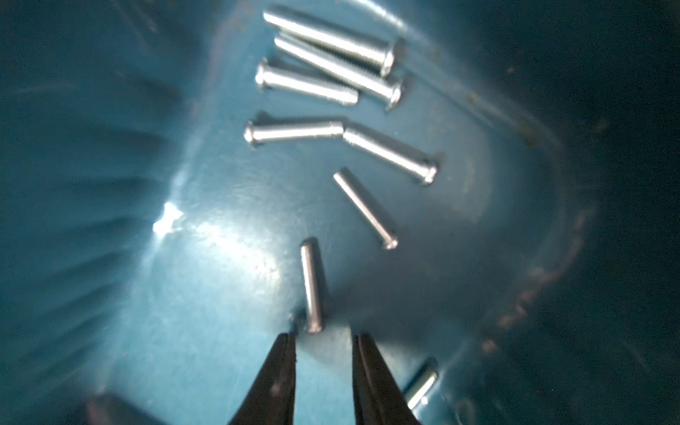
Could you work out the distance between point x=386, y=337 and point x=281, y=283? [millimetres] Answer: 49
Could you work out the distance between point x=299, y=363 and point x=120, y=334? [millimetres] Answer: 82
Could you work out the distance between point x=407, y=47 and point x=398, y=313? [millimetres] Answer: 91
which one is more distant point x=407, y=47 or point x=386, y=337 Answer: point x=386, y=337
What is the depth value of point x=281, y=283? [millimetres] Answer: 98
